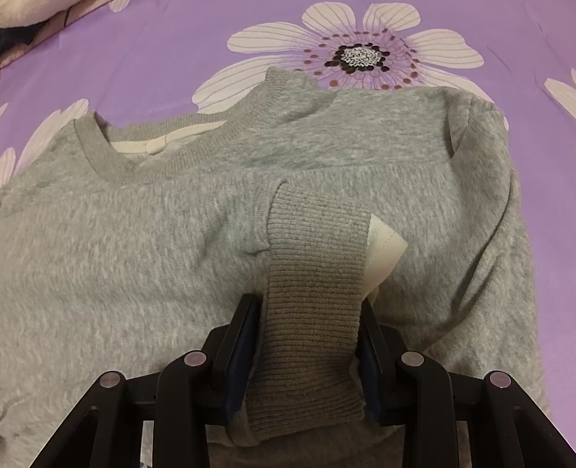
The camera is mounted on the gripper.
the depth at the spot at (384, 245)? Answer in metres. Number only.

0.101

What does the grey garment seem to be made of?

It seems to be made of a soft knitted fabric, such as cotton jersey.

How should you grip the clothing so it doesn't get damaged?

Pinch the fabric gently, without yanking.

distance the spot at (226, 144) and the grey sweatshirt at (118, 264)
Answer in metres. Number only.

0.086

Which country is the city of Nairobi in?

Nairobi is in Kenya.

Which is at a greater distance from the camera, the ribbed cuff at (316, 284) or the spot at (145, 199)?

spot at (145, 199)

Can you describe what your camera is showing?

Two dark gripper fingers are at a folded grey garment with ribbed trim, which lies on purple fabric printed with large white flowers.

